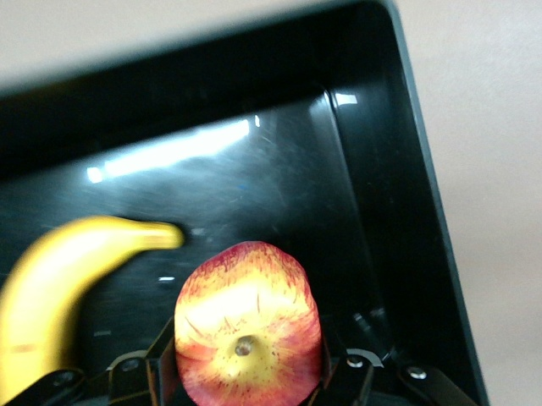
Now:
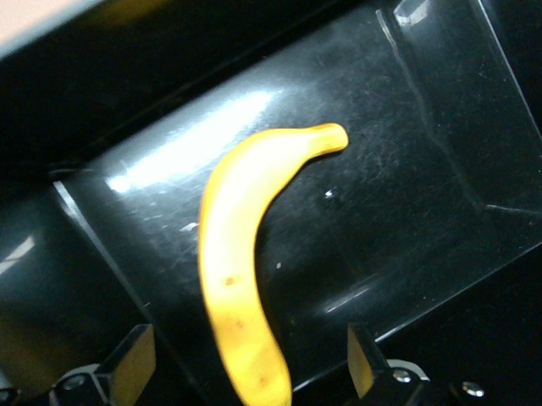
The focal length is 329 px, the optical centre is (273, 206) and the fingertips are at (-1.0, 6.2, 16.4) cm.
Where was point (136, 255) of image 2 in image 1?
out of view
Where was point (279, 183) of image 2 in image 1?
[99, 268]
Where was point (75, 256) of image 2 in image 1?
out of view
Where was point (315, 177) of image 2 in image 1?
[154, 263]
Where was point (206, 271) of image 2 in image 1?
[1, 336]
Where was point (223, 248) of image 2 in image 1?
[23, 318]
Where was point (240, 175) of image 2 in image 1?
[58, 256]
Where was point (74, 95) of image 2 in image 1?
out of view
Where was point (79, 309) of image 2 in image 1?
out of view
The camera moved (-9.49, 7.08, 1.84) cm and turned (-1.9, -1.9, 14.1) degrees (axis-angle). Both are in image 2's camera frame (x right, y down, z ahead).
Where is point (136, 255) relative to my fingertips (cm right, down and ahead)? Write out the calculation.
Match in image 1: out of view, so can't triangulate
Depth by eye ≈ 21.7 cm
Right of the camera = (x - centre x) · depth / focal length = (136 - 273) · 21.7 / 329 = -9.0 cm
Down from the camera = (y - centre y) · depth / focal length = (255 - 206) · 21.7 / 329 = 3.2 cm
From the fingertips = (right, down, depth) - fingertips = (-9.0, 3.2, 21.7) - (-1.0, 6.2, 16.4) = (-8.0, -3.0, 5.3) cm
Between the fingers? no
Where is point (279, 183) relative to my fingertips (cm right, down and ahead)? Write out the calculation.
Match in image 1: (99, 268)
Lens distortion: small
With the camera's turn undone = (99, 268) rotated by (1.9, 1.9, -14.1) degrees = (132, 294)
Disparity in x = 132 - 279 = -147 px
Pixels from centre = 132 - 273 = -141 px
Depth = (focal length · move right - pixels from centre · move ahead) / disparity = (329 · (-9.49) - (-141) · 1.84) / (-147) = (-3122.21 - (-259.44)) / (-147) = -2862.77 / (-147) = 19.5 cm
Right of the camera = (x - centre x) · depth / focal length = (279 - 273) · 19.5 / 329 = 0.4 cm
Down from the camera = (y - centre y) · depth / focal length = (183 - 206) · 19.5 / 329 = -1.4 cm
From the fingertips = (right, down, depth) - fingertips = (0.4, -1.4, 19.5) - (-1.0, 6.2, 16.4) = (1.4, -7.6, 3.1) cm
Between the fingers? no
